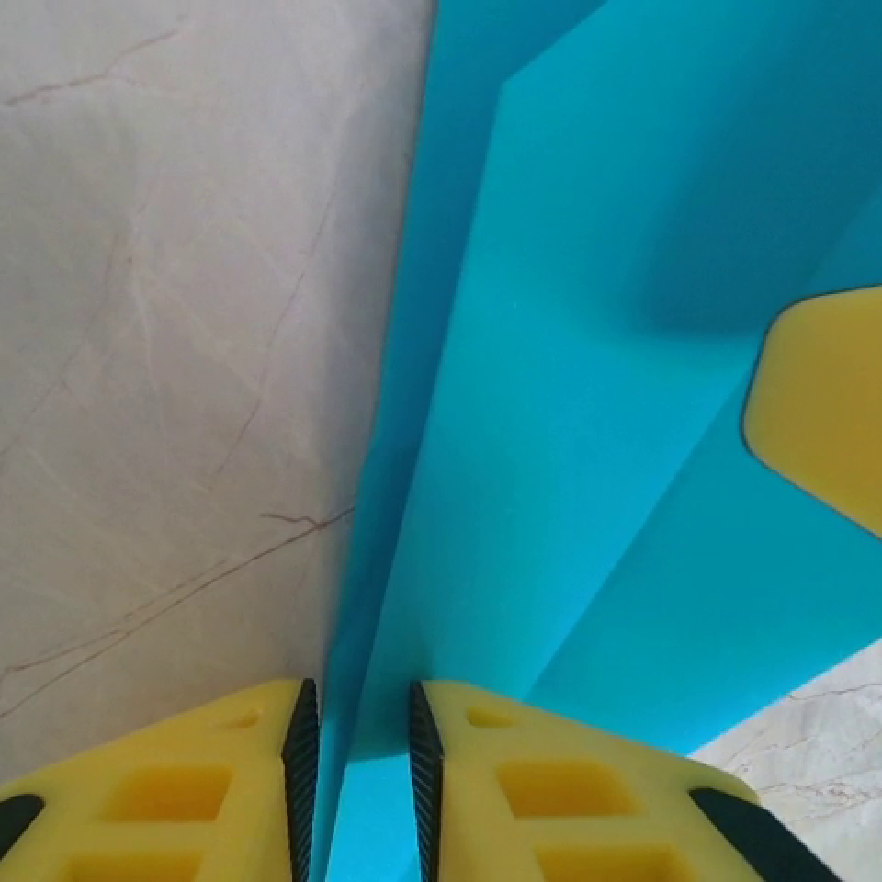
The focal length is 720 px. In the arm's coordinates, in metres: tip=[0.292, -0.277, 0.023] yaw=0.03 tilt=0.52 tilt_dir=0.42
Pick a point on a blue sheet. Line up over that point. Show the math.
Blue sheet: pixel (704, 164)
Where the gripper would land: (352, 704)
Gap right in the image ≈ 0.044 m
Gap up in the image ≈ 0.068 m
Image right, in the arm's axes = (cos(yaw), sin(yaw)) = (cos(0.03), sin(0.03)) = (1.000, 0.030)
Image up, in the arm's axes = (-sin(yaw), cos(yaw)) = (-0.030, 1.000)
Move = gap right × image right + gap up × image up = 0.044 × (1.000, 0.030) + 0.068 × (-0.030, 1.000) = (0.042, 0.069) m
New position = tip + move = (0.292, -0.277) + (0.042, 0.069) = (0.334, -0.208) m
Distance to move = √(0.042² + 0.069²) = 0.081 m
Lined up to begin with (within 0.02 m)? 0.081 ≥ 0.02, so no
